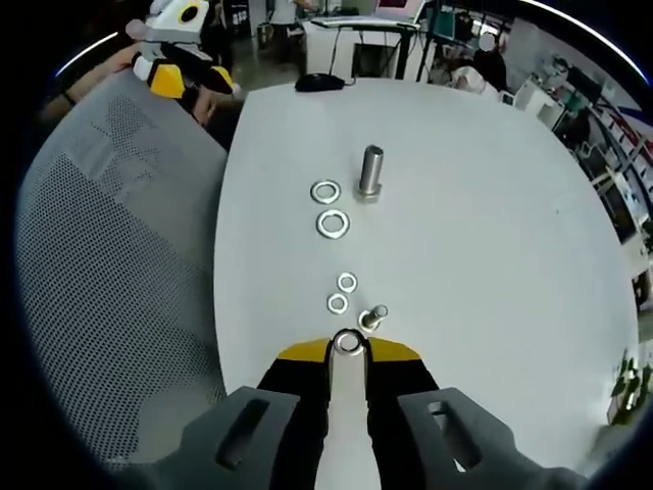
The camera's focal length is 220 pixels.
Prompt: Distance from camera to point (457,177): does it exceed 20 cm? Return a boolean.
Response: true

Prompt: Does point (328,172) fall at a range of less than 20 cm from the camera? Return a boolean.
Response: false

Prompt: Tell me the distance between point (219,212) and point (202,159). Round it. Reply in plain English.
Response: Roughly 10 cm.

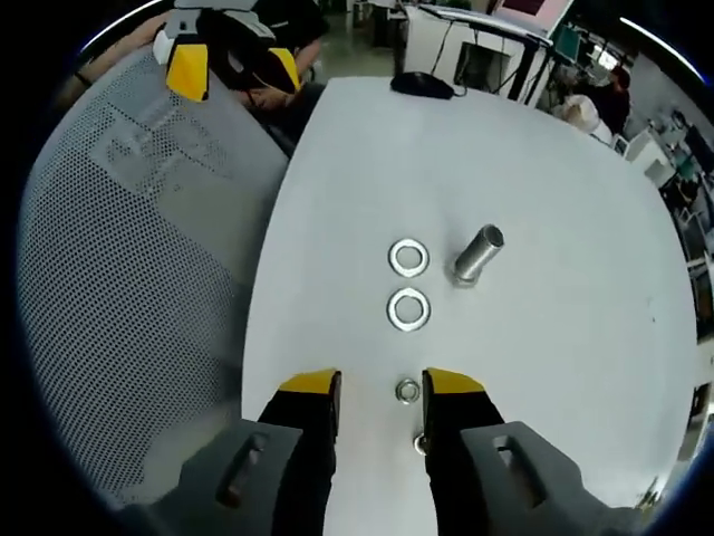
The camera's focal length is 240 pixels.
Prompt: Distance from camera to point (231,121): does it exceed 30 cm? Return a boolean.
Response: false

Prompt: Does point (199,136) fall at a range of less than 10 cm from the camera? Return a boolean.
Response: false

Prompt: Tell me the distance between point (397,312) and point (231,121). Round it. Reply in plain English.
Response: Roughly 25 cm.

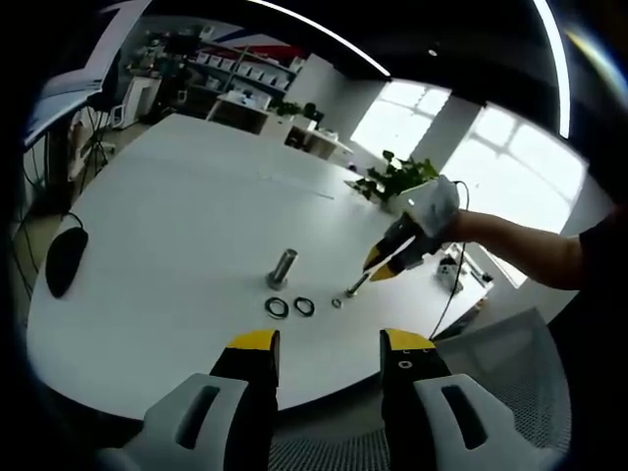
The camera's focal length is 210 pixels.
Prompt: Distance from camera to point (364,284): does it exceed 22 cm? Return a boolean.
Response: true

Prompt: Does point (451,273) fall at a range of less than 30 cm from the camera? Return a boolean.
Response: false

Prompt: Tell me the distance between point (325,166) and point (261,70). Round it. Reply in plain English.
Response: Roughly 441 cm.

